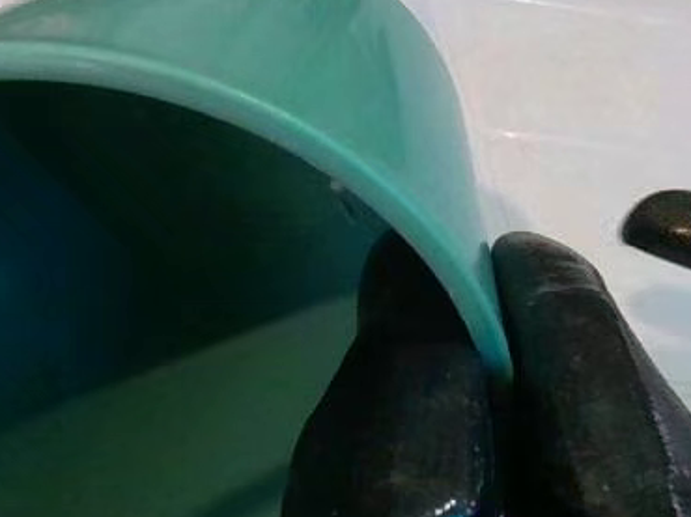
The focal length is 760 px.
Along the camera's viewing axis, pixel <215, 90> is 0.061 m out.
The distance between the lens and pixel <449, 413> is 0.061 m.
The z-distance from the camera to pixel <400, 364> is 0.064 m.
